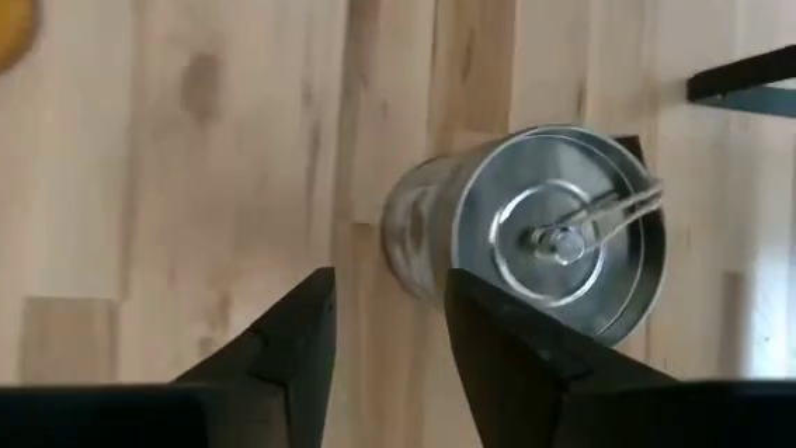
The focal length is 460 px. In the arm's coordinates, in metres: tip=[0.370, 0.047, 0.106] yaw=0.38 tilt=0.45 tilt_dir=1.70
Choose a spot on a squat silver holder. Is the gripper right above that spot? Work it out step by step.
Squat silver holder: pixel (531, 228)
Going straight down, the gripper lands at: (350, 263)
Gap right in the image ≈ 0.047 m
Gap up in the image ≈ 0.015 m
Image right, in the arm's axes = (cos(yaw), sin(yaw)) = (cos(0.38), sin(0.38)) = (0.929, 0.371)
Image up, in the arm's axes = (-sin(yaw), cos(yaw)) = (-0.371, 0.929)
Move = gap right × image right + gap up × image up = 0.047 × (0.929, 0.371) + 0.015 × (-0.371, 0.929) = (0.038, 0.031) m
Goal = tip + move = (0.370, 0.047) + (0.038, 0.031) = (0.408, 0.078) m
Length of the move = √(0.038² + 0.031²) = 0.049 m
Lined up (within 0.02 m)? 0.049 ≥ 0.02, so no
